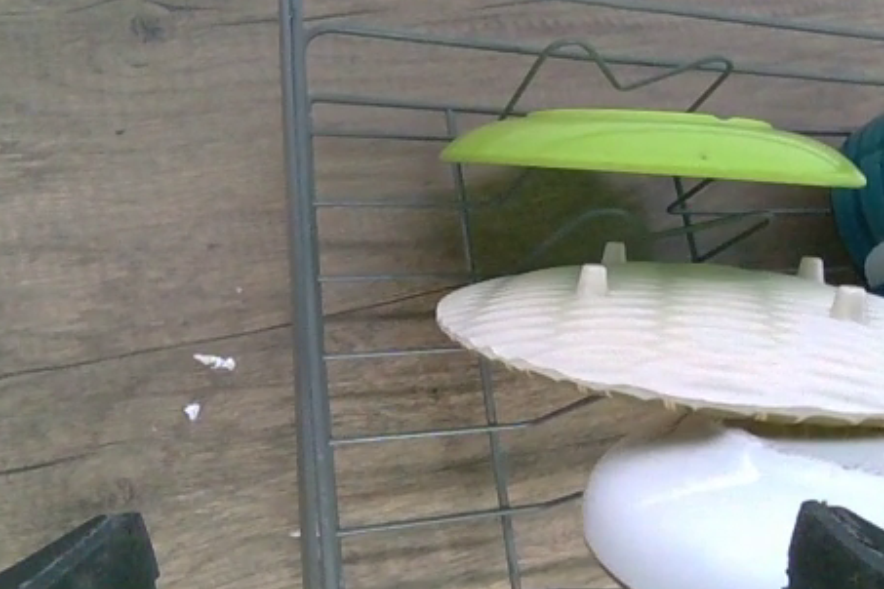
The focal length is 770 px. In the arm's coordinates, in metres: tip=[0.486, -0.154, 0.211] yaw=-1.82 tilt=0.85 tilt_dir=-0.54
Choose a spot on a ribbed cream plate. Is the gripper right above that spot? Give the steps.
Ribbed cream plate: pixel (703, 338)
Spot straight below the gripper: (299, 568)
Gap right in the image ≈ 0.085 m
Gap up in the image ≈ 0.054 m
Image right, in the arm's axes = (cos(yaw), sin(yaw)) = (cos(-1.82), sin(-1.82)) = (-0.247, -0.969)
Image up, in the arm's axes = (-sin(yaw), cos(yaw)) = (0.969, -0.247)
Move = gap right × image right + gap up × image up = 0.085 × (-0.247, -0.969) + 0.054 × (0.969, -0.247) = (0.031, -0.096) m
Target = tip + move = (0.486, -0.154) + (0.031, -0.096) = (0.517, -0.250) m
Length of the move = √(0.031² + (-0.096)²) = 0.101 m
Lined up (within 0.02 m)? 0.101 ≥ 0.02, so no
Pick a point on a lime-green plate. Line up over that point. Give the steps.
Lime-green plate: pixel (699, 145)
Spot straight below the gripper: (299, 568)
Gap right in the image ≈ 0.093 m
Gap up in the image ≈ 0.113 m
Image right, in the arm's axes = (cos(yaw), sin(yaw)) = (cos(-1.82), sin(-1.82)) = (-0.247, -0.969)
Image up, in the arm's axes = (-sin(yaw), cos(yaw)) = (0.969, -0.247)
Move = gap right × image right + gap up × image up = 0.093 × (-0.247, -0.969) + 0.113 × (0.969, -0.247) = (0.087, -0.118) m
Target = tip + move = (0.486, -0.154) + (0.087, -0.118) = (0.573, -0.272) m
Length of the move = √(0.087² + (-0.118)²) = 0.147 m
Lined up before moving (within 0.02 m)? 0.147 ≥ 0.02, so no
